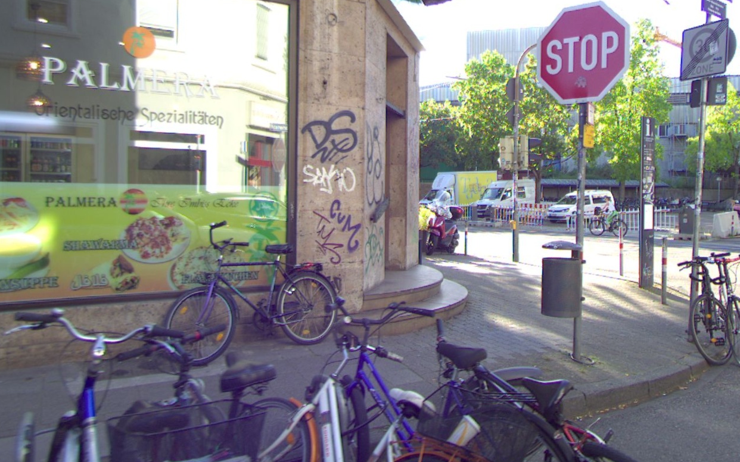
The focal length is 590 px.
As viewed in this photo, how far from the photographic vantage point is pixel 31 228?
493 cm

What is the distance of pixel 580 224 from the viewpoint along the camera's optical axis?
2975cm

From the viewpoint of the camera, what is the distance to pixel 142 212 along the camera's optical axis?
527 cm

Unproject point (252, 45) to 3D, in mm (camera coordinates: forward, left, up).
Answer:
(7430, 1487, 2275)

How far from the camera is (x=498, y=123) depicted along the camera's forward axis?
1499 inches

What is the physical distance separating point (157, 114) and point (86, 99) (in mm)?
1041

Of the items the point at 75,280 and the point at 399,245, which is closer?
the point at 75,280

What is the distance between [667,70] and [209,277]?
219 inches

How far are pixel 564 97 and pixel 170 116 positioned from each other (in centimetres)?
673

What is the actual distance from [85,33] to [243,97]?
3.53 m

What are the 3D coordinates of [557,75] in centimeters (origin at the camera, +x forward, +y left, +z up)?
(546, -180, 144)

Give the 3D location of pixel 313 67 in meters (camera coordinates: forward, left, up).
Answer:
(5.80, 0.56, 1.57)

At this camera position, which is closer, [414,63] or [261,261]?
[261,261]

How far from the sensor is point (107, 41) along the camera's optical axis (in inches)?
291

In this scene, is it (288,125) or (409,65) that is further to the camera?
(409,65)

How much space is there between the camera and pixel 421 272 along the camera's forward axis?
25.5 ft

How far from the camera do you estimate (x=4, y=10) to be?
612 centimetres

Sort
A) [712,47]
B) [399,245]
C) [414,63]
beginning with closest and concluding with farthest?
[712,47], [399,245], [414,63]

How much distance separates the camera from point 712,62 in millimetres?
6205

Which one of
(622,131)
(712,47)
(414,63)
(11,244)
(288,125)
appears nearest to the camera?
(11,244)

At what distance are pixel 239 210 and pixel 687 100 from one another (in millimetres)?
5189

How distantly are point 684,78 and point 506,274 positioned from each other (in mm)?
4460

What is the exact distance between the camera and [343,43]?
5946 mm
